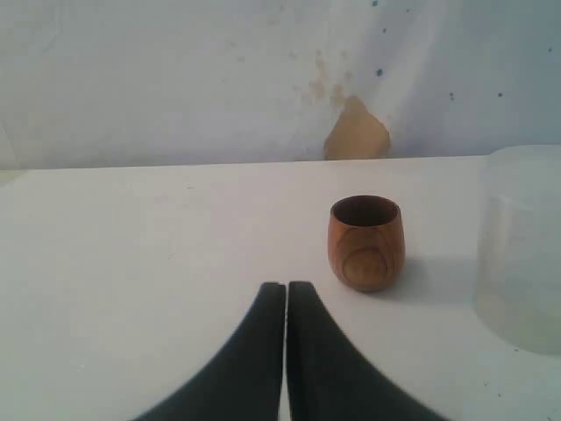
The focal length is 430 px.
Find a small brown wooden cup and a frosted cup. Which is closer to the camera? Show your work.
Small brown wooden cup: pixel (365, 234), depth ≈ 38.6 cm
Frosted cup: pixel (519, 260), depth ≈ 44.3 cm
Comparison: 38.6 < 44.3
Closer to the camera: small brown wooden cup
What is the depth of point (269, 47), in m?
0.712
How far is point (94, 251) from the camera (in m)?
0.538
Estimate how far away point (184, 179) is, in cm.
73.3
